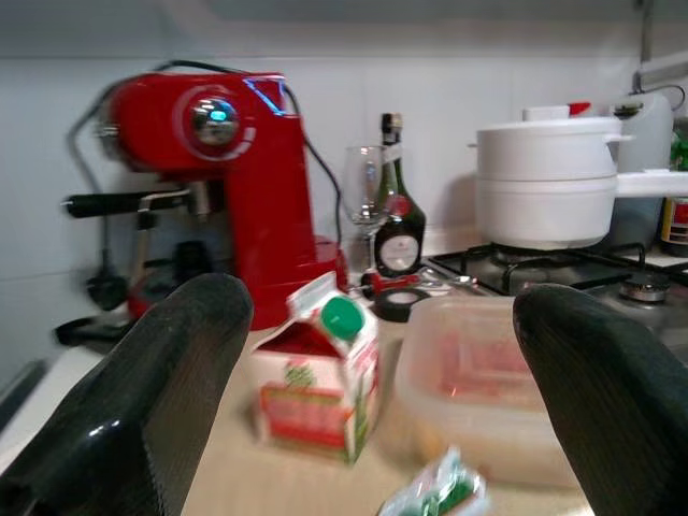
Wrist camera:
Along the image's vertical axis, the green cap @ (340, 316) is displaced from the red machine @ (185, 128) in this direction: down.
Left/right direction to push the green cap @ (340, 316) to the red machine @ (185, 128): left.
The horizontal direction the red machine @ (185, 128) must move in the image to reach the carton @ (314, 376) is right.
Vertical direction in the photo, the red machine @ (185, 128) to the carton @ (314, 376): down.
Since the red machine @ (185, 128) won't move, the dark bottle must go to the left in the image to meet it.
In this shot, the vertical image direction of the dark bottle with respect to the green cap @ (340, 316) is up.
